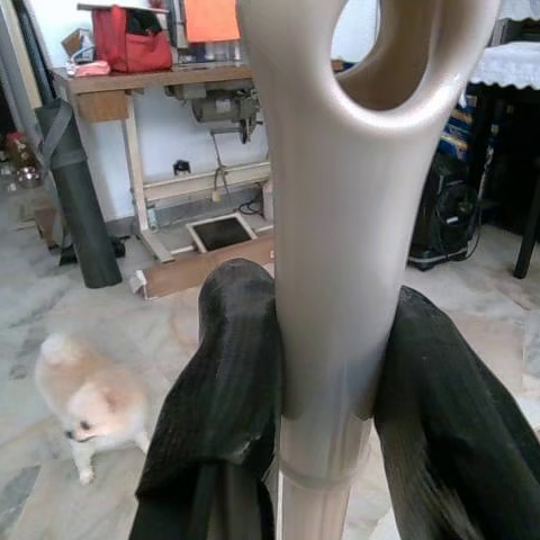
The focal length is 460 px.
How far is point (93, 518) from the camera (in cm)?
89.9
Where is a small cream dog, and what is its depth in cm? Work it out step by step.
Location: (98, 399)
Endpoints: (56, 415), (135, 379)
Size in pixels = √((135 - 56)² + (415 - 379)²) = 87 px
Physical size ≈ 16.9 cm
Distance from the camera = focal length × physical size / size in pixels = 460 × 16.9 / 87 = 89.4 cm
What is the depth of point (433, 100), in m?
0.061
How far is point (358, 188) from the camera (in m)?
0.060
